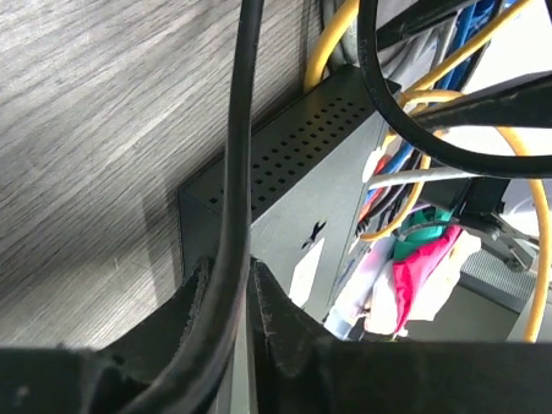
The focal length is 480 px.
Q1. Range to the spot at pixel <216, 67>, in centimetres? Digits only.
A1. 13.0

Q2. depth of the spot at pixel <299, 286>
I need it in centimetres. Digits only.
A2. 21.1

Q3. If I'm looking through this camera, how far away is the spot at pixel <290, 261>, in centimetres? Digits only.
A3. 18.4

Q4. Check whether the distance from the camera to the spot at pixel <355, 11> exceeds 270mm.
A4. no

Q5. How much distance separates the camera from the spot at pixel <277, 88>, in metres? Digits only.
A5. 0.171

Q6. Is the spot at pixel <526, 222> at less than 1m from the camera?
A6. yes

